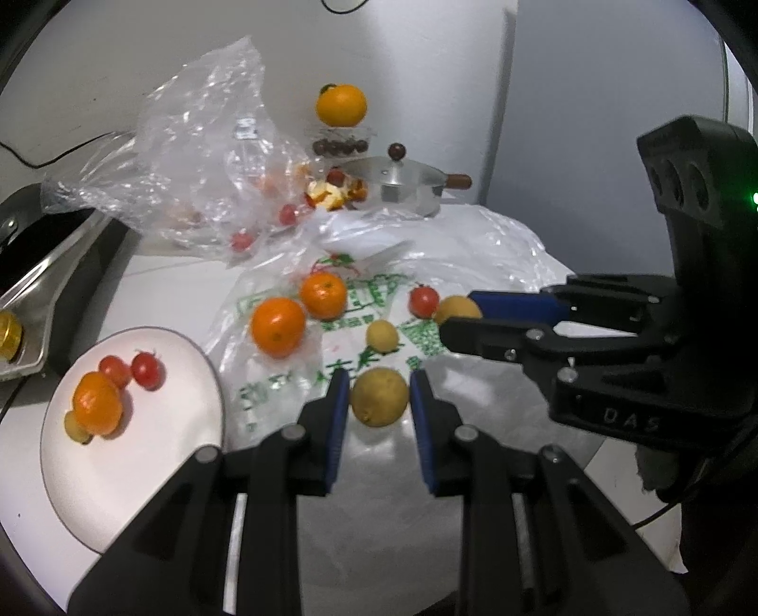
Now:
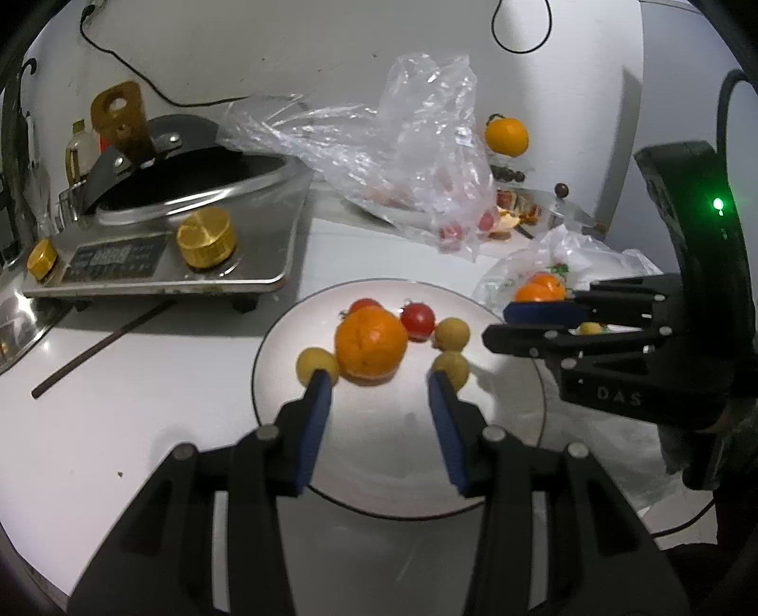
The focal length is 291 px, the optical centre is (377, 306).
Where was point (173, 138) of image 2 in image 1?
[11, 222]
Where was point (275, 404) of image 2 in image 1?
[55, 459]
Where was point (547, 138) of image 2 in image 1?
[406, 97]
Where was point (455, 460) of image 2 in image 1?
on the gripper
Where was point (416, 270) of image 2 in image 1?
[192, 297]
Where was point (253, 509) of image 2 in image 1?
on the gripper
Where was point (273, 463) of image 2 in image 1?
on the gripper
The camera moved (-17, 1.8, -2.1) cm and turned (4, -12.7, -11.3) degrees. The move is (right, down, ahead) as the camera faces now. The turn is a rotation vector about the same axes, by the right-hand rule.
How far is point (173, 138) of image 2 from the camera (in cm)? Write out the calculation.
In image 1: (11, 222)
Lens distortion: too large to triangulate
Estimated depth ≈ 24.8 cm
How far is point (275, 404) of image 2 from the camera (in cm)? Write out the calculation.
In image 1: (55, 459)
Lens distortion: too large to triangulate
Estimated depth ≈ 14.3 cm
